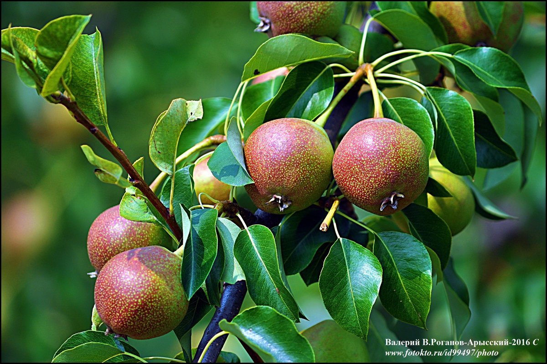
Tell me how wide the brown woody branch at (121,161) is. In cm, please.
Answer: 0.6 centimetres
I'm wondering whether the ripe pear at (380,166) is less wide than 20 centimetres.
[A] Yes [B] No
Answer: A
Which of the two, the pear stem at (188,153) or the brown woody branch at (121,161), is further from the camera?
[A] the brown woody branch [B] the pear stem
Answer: B
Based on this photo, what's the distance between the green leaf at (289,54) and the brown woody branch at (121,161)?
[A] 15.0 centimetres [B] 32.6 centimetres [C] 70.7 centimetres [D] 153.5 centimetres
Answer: A
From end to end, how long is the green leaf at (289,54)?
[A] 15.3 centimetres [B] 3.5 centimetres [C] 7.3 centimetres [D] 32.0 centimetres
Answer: C
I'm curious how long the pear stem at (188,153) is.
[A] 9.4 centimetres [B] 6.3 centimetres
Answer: B
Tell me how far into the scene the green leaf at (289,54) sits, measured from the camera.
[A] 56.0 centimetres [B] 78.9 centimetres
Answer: A
